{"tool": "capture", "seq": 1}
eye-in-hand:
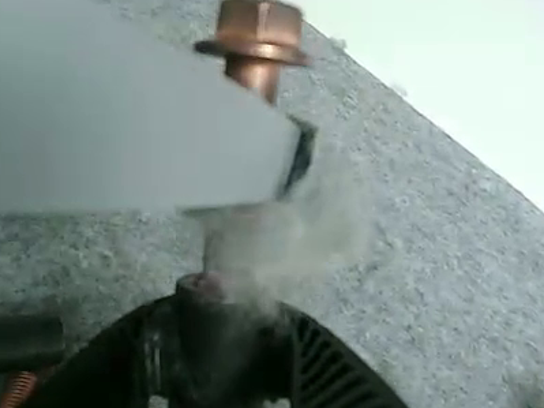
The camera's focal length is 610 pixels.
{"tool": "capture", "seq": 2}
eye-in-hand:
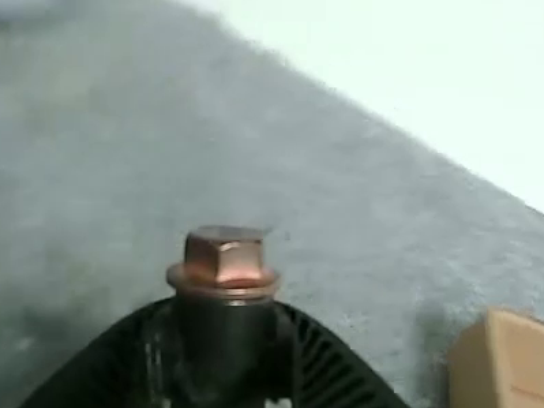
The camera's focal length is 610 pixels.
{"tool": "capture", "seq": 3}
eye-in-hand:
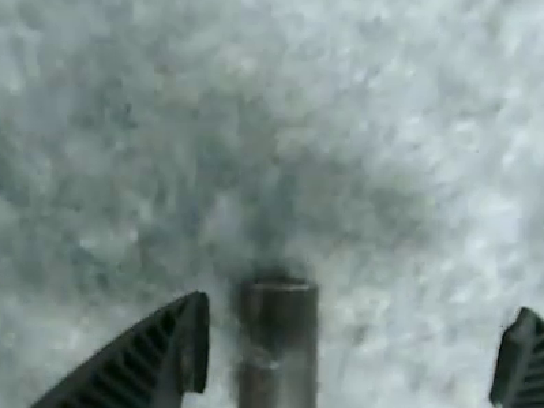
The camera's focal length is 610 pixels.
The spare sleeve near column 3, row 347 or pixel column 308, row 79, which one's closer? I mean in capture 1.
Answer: the spare sleeve near column 3, row 347
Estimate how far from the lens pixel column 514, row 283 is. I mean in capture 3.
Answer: 15 cm
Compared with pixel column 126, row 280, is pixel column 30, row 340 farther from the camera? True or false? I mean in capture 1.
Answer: false
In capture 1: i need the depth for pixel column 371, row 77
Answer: 49 cm
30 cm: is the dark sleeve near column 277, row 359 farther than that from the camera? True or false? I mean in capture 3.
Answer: false
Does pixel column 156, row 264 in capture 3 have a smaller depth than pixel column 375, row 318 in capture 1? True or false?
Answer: true
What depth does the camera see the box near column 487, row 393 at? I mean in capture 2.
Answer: 25 cm
